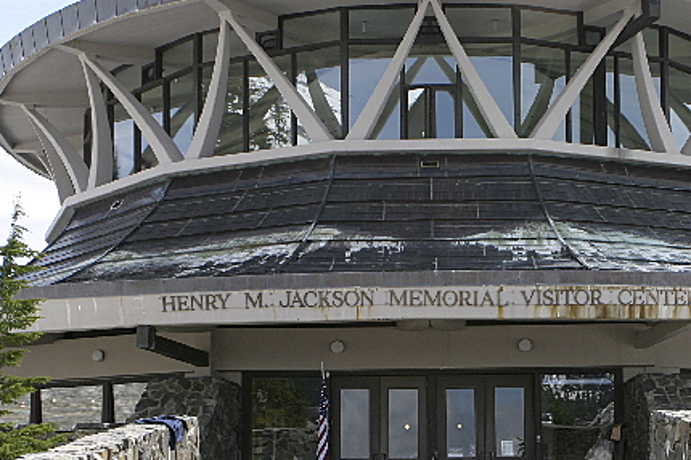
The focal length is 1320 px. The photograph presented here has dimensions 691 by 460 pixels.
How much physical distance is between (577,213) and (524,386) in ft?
10.1

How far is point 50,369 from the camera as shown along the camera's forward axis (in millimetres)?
23911

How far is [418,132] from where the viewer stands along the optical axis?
23.7 meters

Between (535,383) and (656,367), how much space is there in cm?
204

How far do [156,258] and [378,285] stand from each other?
16.4ft

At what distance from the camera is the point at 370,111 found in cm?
2333

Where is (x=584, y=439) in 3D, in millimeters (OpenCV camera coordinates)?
(3949, 3473, 21579)

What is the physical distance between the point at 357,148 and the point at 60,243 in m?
7.21

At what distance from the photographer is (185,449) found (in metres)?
14.7

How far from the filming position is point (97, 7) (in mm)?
24961

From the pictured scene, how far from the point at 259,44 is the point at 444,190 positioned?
520 cm

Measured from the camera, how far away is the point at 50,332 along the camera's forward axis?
20946 mm

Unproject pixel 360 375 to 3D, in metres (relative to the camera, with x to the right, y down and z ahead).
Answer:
(0.25, 2.39, 21.67)

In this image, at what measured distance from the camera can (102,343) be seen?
23.4 meters

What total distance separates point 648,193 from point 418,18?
16.9ft

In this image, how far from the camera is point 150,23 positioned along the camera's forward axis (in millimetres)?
25374

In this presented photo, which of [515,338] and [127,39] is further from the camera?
[127,39]

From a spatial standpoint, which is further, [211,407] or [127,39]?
[127,39]

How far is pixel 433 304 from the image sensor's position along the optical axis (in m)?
18.8

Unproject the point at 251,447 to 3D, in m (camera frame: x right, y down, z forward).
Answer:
(-1.55, 3.59, 21.77)
